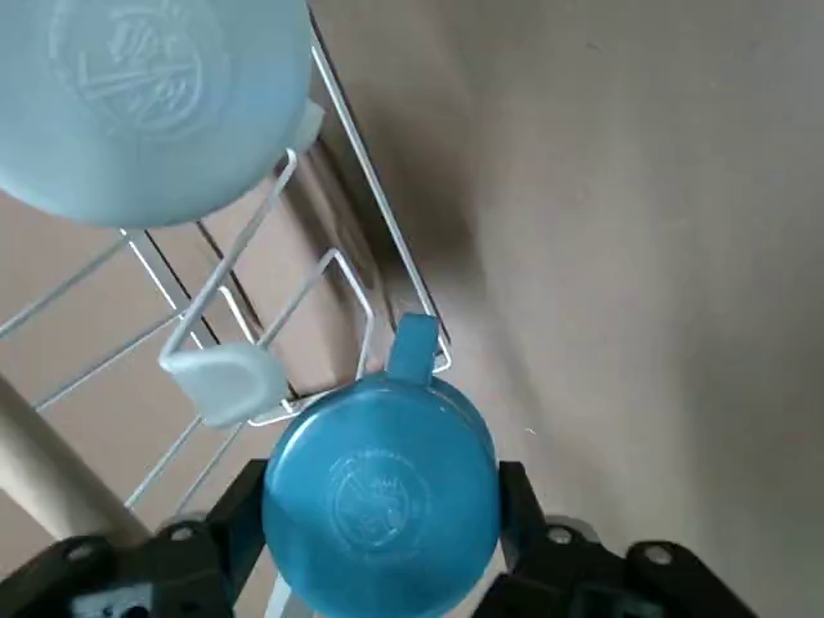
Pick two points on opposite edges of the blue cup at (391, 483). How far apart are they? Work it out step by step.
Actual size ~ 6.0 cm
Opposite edges: (316, 403), (479, 577)
Size in pixels = sqrt((479 - 316)**2 + (577 - 403)**2) = 238 px
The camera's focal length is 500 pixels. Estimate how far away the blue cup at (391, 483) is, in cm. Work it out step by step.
Depth = focal length * actual size / size in pixels = 500 * 6.0 / 238 = 12.6 cm
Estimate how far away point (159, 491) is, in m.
0.353
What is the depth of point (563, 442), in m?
0.318
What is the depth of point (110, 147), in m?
0.085
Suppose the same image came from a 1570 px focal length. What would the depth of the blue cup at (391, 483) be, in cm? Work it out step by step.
Depth = focal length * actual size / size in pixels = 1570 * 6.0 / 238 = 39.6 cm
